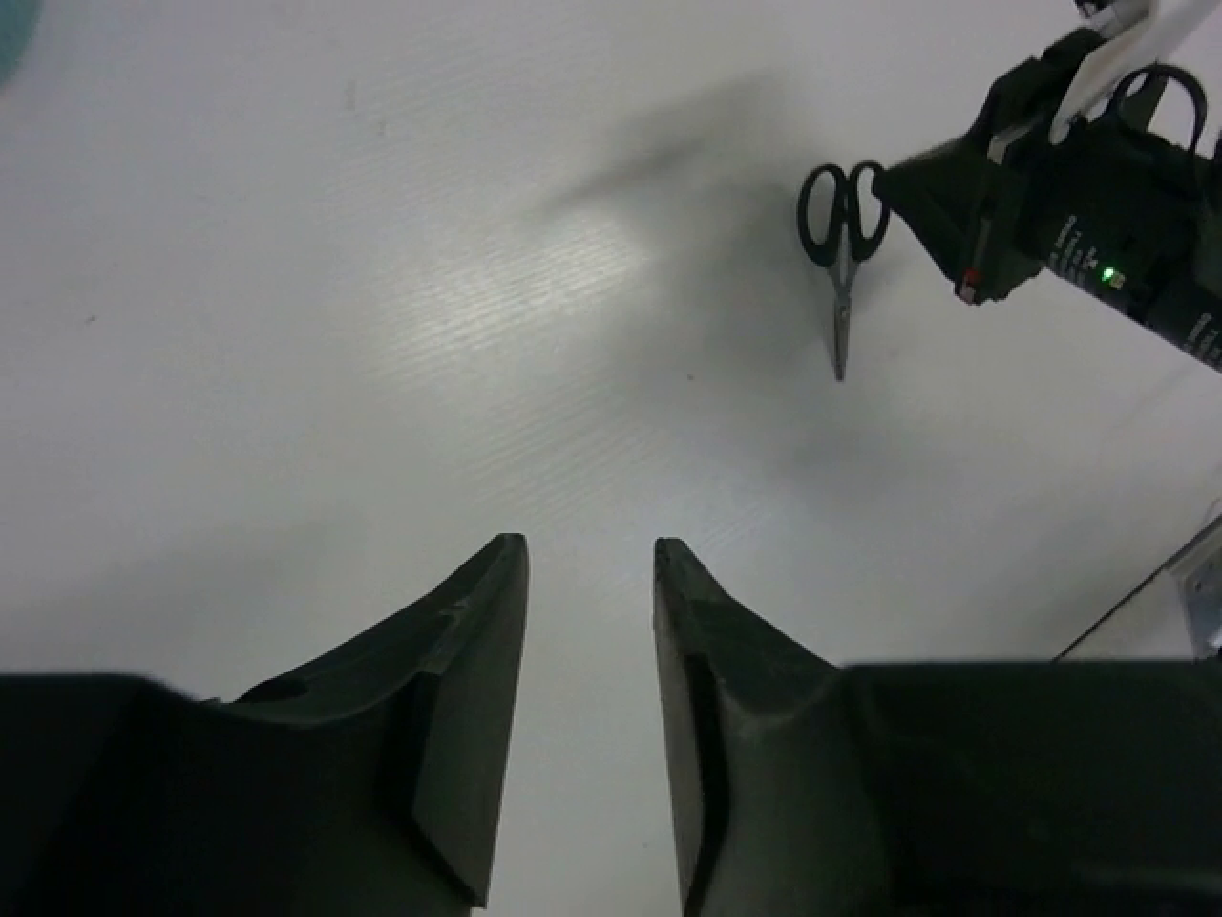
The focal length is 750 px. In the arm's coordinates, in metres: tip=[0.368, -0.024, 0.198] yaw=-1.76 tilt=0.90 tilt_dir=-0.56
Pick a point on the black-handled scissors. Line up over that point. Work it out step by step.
Black-handled scissors: pixel (846, 247)
Where the gripper would land: (419, 481)
Error right in the image ≈ 0.229 m
Error up in the image ≈ 0.118 m
Image right, in the arm's axes = (cos(yaw), sin(yaw)) = (cos(-1.76), sin(-1.76)) = (-0.188, -0.982)
Image up, in the arm's axes = (-sin(yaw), cos(yaw)) = (0.982, -0.188)
Move = error right × image right + error up × image up = 0.229 × (-0.188, -0.982) + 0.118 × (0.982, -0.188) = (0.073, -0.247) m
Target = tip + move = (0.368, -0.024) + (0.073, -0.247) = (0.441, -0.271) m
Distance to move = √(0.073² + (-0.247)²) = 0.258 m
Lined up before the move (within 0.02 m)? 0.258 ≥ 0.02, so no
